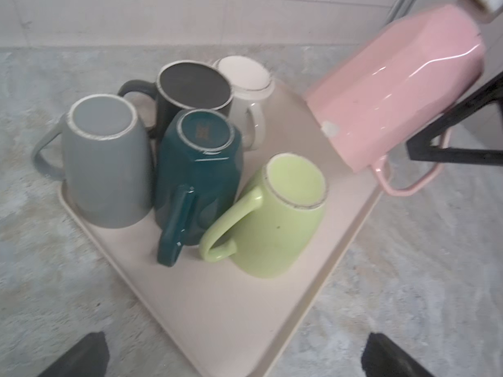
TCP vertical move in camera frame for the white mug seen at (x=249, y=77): up
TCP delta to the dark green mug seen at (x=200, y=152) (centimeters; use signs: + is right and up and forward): [-2.4, 1.8, 13.7]
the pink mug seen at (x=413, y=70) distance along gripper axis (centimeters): 14.2
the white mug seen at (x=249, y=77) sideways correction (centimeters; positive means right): 2.2
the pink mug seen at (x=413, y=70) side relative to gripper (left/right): right
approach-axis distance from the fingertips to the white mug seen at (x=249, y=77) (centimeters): 29.6
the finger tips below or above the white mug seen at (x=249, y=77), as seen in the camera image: below
